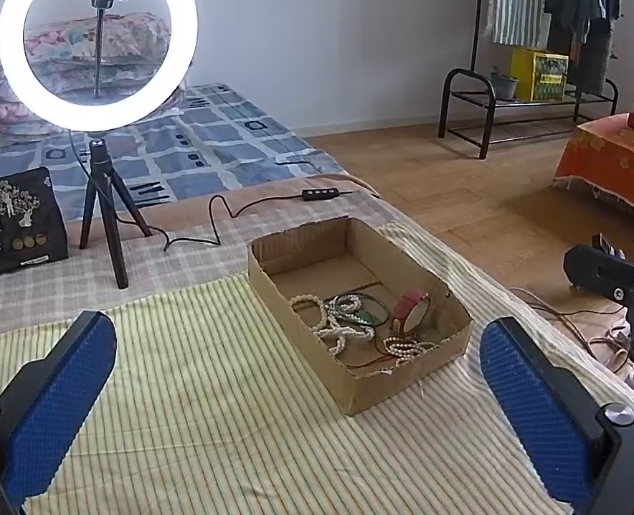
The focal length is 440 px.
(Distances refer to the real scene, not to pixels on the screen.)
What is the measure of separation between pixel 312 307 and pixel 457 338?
0.188 m

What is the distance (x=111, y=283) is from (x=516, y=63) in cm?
221.7

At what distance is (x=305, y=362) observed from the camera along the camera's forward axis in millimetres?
478

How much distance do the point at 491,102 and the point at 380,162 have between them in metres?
0.590

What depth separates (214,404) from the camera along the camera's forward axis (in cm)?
42.1

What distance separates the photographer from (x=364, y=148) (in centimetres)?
196.3

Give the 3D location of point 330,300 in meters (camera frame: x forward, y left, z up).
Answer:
(0.558, -0.017, -0.055)

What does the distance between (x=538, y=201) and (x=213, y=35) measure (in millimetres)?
1473

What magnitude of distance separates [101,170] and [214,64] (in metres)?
1.323

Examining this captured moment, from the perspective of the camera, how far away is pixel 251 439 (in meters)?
0.392

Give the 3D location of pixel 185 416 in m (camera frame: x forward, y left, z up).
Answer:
(0.404, 0.126, -0.160)

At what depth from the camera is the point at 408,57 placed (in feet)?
6.772

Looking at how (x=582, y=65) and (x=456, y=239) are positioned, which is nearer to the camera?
(x=456, y=239)

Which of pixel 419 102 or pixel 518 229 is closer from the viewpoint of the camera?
pixel 518 229

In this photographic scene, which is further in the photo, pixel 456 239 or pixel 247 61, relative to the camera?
pixel 247 61

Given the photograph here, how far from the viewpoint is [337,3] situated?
5.730 ft

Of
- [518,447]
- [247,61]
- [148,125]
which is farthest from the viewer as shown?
[247,61]

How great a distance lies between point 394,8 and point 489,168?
898 mm

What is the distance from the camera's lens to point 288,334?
500 millimetres

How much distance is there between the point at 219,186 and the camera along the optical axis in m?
0.874

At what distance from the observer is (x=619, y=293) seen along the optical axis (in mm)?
148

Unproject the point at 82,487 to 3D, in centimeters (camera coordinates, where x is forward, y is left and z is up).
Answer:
(31.9, 20.3, -21.6)

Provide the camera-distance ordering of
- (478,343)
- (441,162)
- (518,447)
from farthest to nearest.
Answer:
(441,162), (478,343), (518,447)
